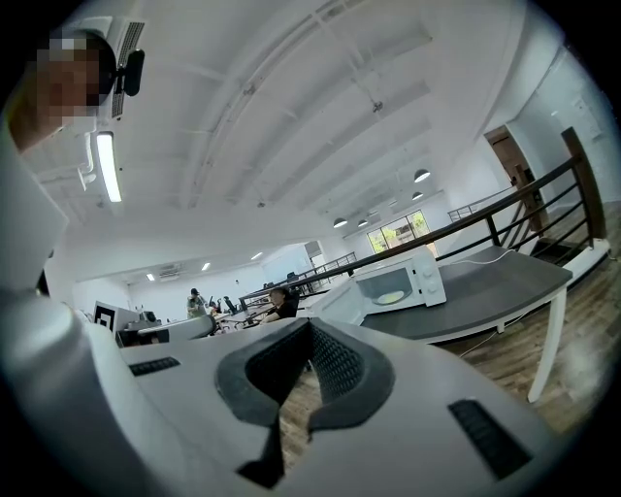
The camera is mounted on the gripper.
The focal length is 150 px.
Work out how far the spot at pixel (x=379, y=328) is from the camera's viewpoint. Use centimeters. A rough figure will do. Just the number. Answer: 62
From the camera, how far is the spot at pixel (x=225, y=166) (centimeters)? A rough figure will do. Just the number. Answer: 276
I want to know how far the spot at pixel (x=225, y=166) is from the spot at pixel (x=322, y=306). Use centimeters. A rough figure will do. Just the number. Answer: 356
